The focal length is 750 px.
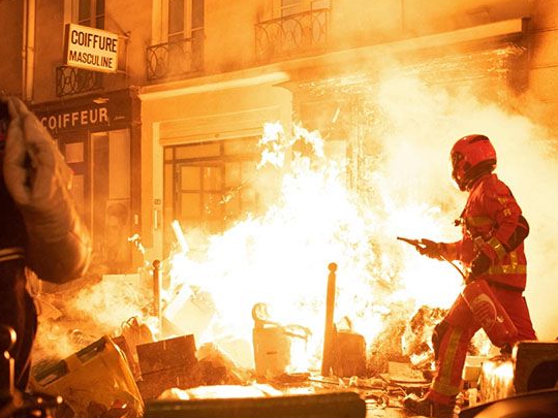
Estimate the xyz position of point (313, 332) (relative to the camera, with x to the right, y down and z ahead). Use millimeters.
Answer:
(421, 1505, 9095)

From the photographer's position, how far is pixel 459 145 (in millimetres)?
6444

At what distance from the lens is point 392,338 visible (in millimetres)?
9550

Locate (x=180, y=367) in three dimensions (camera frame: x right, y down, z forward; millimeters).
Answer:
(-939, 1519, 7227)

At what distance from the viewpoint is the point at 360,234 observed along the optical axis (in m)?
11.2

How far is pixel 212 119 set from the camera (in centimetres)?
1650

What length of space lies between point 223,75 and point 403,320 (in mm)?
7876

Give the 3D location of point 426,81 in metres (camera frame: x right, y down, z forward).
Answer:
(2.34, -2.04, 11.82)

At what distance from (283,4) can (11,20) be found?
1034 centimetres

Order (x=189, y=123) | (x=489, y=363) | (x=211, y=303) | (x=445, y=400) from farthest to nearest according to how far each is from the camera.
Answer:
1. (x=189, y=123)
2. (x=211, y=303)
3. (x=445, y=400)
4. (x=489, y=363)

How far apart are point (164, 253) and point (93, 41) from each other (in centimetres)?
509

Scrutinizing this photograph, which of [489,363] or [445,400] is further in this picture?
[445,400]

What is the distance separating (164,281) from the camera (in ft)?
44.6

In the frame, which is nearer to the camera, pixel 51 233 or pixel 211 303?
pixel 51 233

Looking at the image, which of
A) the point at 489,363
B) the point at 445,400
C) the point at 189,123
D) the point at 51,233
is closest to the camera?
the point at 51,233

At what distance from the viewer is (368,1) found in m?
13.2

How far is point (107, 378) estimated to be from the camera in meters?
5.50

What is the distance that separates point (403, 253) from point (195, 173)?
7282 millimetres

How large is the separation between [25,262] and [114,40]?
15613mm

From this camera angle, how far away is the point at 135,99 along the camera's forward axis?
59.2ft

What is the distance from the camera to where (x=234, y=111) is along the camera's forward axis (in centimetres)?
1597

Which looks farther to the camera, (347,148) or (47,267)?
(347,148)

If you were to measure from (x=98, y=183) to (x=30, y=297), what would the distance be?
1701 centimetres
